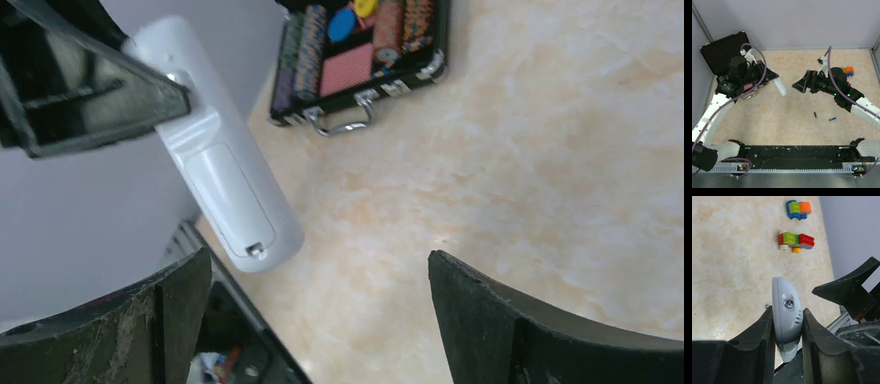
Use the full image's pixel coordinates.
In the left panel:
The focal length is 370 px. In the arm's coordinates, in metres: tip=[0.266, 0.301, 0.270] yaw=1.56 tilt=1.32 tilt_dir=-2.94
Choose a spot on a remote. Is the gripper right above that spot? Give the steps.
Remote: pixel (223, 170)
Where the gripper would land: (501, 311)
Offset right in the picture ≈ -0.054 m
Offset up in the picture ≈ 0.050 m
Picture right, in the arm's axes = (cos(yaw), sin(yaw)) = (cos(1.56), sin(1.56)) = (0.011, 1.000)
Picture up, in the arm's axes = (-sin(yaw), cos(yaw)) = (-1.000, 0.011)
Move = offset right * picture right + offset up * picture up = -0.054 * (0.011, 1.000) + 0.050 * (-1.000, 0.011) = (-0.051, -0.053) m
New position = tip + move = (0.266, 0.301) + (-0.051, -0.053) = (0.215, 0.248) m
Length of the move = sqrt((-0.051)^2 + (-0.053)^2) = 0.074 m
Lined up (within 0.02 m)? 0.074 >= 0.02, so no
